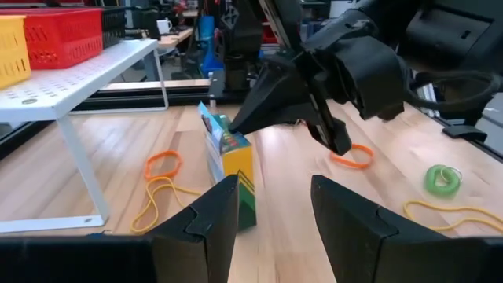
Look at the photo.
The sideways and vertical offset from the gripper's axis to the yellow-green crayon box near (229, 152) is 3.0 cm left and 2.2 cm down.
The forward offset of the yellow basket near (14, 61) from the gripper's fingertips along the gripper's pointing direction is 15.5 cm.
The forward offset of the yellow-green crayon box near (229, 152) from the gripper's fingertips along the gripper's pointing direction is 9.4 cm.
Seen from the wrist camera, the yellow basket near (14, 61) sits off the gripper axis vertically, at 4.7 cm up.
